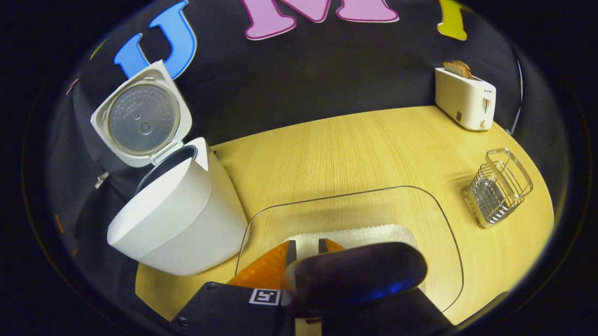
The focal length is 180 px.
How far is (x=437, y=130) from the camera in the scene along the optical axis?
14.26 inches

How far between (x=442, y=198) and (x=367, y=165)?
6.99 inches

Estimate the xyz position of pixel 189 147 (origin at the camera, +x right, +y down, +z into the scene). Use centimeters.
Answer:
(-22.4, -4.8, 30.4)

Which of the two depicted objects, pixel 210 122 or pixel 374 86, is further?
pixel 210 122

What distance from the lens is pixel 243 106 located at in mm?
456

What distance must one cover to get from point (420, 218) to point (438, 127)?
13.18 inches

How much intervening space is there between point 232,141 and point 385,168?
1.724ft

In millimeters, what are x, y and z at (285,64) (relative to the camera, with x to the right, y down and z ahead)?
(-33, -282, 350)

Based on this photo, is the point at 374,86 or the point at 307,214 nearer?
the point at 307,214

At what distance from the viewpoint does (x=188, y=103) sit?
40.9cm

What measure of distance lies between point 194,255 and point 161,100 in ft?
1.148

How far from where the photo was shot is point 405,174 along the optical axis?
0.982ft

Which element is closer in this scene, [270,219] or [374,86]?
[270,219]

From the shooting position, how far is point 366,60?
1.107 feet

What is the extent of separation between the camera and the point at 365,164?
0.357m

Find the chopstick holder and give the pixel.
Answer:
(498,186)

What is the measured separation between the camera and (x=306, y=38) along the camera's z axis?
288mm

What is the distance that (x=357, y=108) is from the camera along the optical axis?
0.476m
